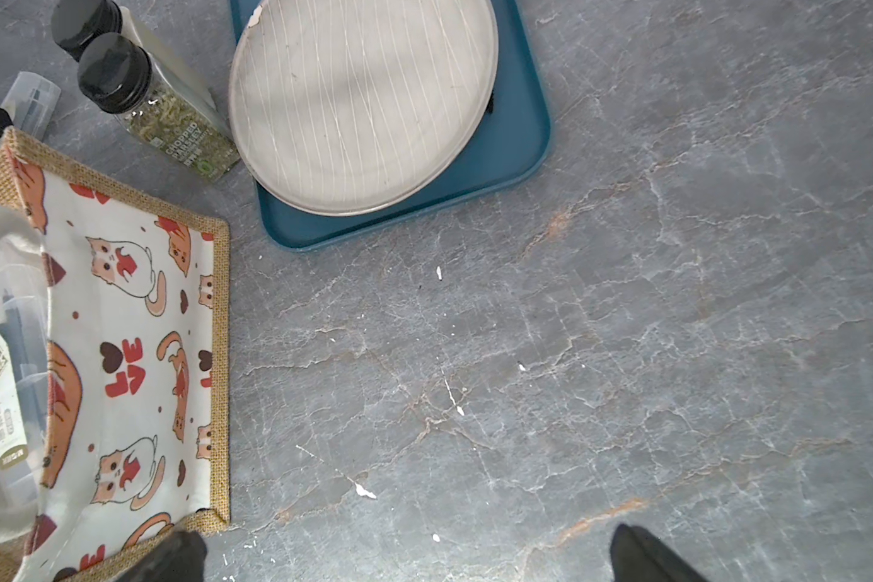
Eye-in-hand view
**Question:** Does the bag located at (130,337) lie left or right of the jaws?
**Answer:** Left.

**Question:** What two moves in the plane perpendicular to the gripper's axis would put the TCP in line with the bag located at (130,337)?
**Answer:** Left by 15.6 cm / down by 3.1 cm.

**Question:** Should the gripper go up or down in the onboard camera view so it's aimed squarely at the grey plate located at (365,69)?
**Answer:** Up.

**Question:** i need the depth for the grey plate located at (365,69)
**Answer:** 31.9 cm.

